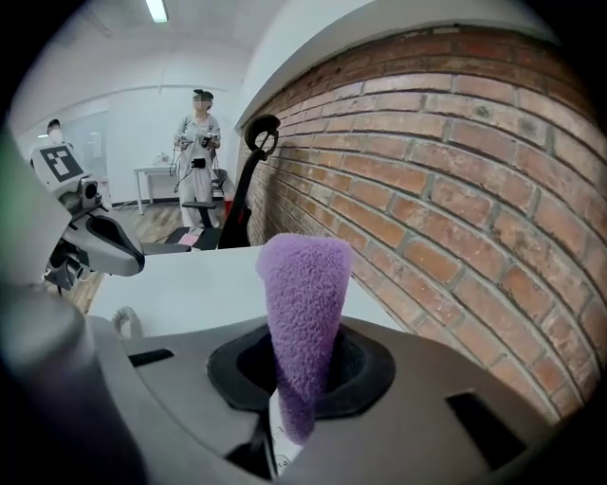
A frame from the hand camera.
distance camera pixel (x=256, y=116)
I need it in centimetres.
About 114.7 centimetres.

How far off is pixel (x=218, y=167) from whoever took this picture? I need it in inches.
About 90.7 inches.

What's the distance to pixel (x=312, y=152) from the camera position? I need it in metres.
Around 0.487 metres.

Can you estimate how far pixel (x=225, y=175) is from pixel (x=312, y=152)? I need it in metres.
2.597 metres or so.

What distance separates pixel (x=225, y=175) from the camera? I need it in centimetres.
The camera is 236.7 centimetres from pixel (x=225, y=175).

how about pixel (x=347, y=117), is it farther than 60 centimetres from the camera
No.

